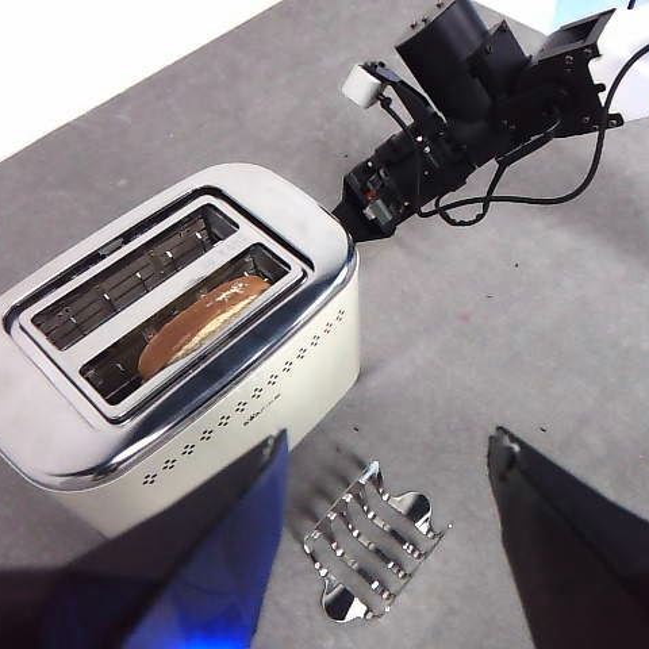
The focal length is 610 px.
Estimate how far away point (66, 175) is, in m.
0.695
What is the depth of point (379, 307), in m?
0.621
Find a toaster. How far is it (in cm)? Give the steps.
Position in the image: (50, 386)
Edge pixels: (0, 454), (351, 243)
Size in pixels = √((351 − 0)² + (454 − 243)²) = 410 px
Real size ≈ 24.4 cm
Distance from the camera = focal length × real size ÷ size in pixels = 610 × 24.4 ÷ 410 = 36.3 cm
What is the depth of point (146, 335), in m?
0.388
